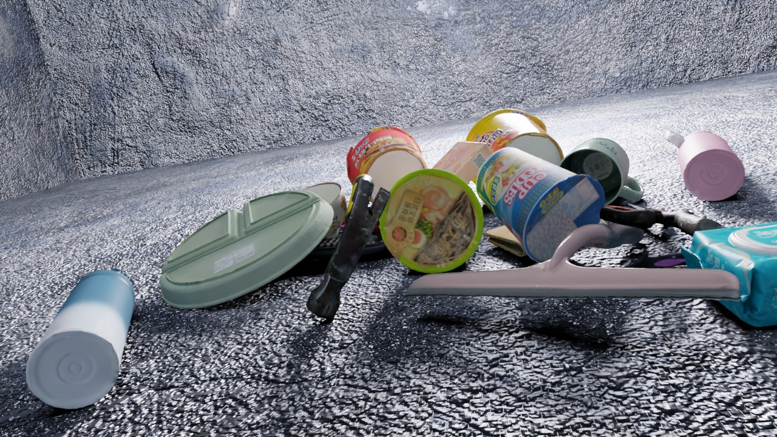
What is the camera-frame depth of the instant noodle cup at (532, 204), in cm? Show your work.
Opposite edges: (493, 152), (563, 241)
Actual size parallel to the image plane ≈ 11.8 cm
Apparent size = √((563 - 493)² + (241 - 152)²) = 113 px
Focal length ≈ 560 px
Depth = focal length · actual size / apparent size = 560 · 11.8 / 113 = 58.5 cm
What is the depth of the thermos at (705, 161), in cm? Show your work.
Opposite edges: (666, 136), (736, 192)
Actual size parallel to the image plane ≈ 12.3 cm
Apparent size = √((736 - 666)² + (192 - 136)²) = 90 px
Depth = focal length · actual size / apparent size = 560 · 12.3 / 90 = 76.5 cm
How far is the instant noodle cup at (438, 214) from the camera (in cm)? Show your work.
Opposite edges: (431, 168), (431, 273)
Actual size parallel to the image plane ≈ 12.1 cm
Apparent size = 273 - 168 = 105 px
Depth = focal length · actual size / apparent size = 560 · 12.1 / 105 = 64.5 cm
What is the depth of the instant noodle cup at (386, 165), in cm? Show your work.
Opposite edges: (348, 179), (415, 138)
Actual size parallel to the image plane ≈ 13.0 cm
Apparent size = √((415 - 348)² + (179 - 138)²) = 79 px
Depth = focal length · actual size / apparent size = 560 · 13.0 / 79 = 92.2 cm
